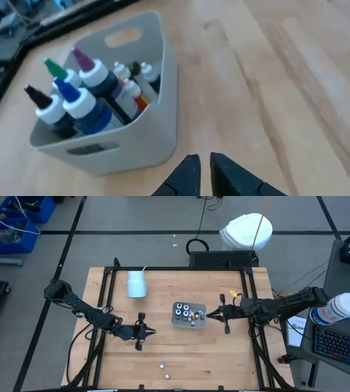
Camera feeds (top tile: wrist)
What is the forward (approach-axis) distance from the jaw tips to the bottles located at (84,103)? Answer in mm. Just the number.
110
Give the horizontal offset in the image from the fingertips to the bottles located at (84,103). Answer in mm.
96 left
